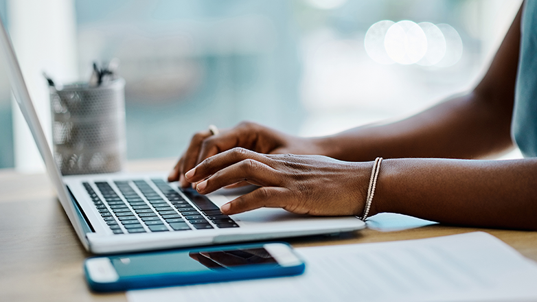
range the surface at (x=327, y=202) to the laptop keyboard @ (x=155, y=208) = 0.14 m
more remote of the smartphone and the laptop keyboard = the laptop keyboard
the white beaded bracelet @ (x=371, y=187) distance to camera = 0.62 m
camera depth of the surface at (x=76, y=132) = 0.84 m
